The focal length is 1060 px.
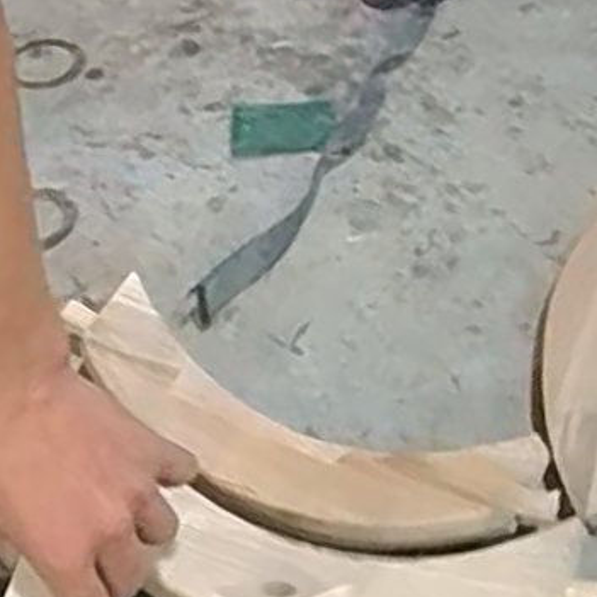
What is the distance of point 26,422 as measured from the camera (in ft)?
1.472

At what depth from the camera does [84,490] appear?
45.8cm

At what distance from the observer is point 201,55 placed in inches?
37.17

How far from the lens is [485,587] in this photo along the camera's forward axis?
0.562m

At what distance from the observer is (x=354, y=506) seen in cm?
60.2

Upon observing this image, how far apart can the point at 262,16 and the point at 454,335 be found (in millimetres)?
412

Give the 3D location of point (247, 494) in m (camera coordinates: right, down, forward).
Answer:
(-0.029, 0.113, 0.617)

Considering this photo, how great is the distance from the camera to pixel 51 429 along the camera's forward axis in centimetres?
45.9

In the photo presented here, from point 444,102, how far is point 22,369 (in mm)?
535

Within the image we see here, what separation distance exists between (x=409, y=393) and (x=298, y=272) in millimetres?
127

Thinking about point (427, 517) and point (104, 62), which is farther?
point (104, 62)

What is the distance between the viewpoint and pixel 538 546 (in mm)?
572

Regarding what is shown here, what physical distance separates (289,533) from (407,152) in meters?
0.363

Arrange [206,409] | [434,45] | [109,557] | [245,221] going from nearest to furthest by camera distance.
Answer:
1. [109,557]
2. [206,409]
3. [245,221]
4. [434,45]

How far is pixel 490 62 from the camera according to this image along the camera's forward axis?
91.5 cm

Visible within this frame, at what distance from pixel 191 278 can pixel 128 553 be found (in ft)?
1.026

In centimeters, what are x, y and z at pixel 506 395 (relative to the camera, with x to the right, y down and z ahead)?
(13.7, 6.4, 69.0)

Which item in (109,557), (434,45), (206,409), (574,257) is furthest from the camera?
(434,45)

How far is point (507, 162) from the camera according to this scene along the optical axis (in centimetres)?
82.9

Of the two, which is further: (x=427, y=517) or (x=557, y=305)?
(x=557, y=305)

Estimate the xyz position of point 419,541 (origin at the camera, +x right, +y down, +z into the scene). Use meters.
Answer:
(0.068, 0.136, 0.587)

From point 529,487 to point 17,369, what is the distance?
298 mm
